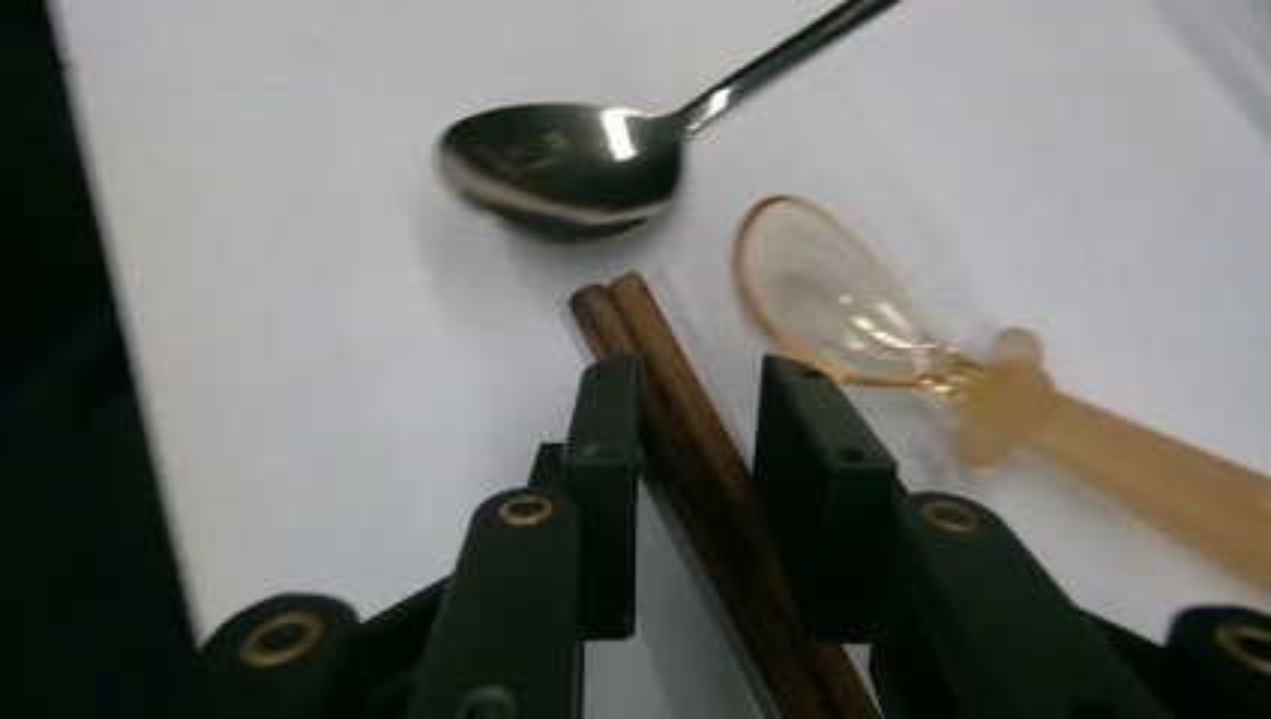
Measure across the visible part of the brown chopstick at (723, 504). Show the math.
Physical span: about 1.1 cm
Edge pixels: (683, 526), (752, 489)
Apparent span = sqrt((752 - 683)^2 + (526 - 489)^2) = 78 px
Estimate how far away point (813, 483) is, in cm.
7.2
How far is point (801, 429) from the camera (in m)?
0.08
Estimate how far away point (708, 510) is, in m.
0.09
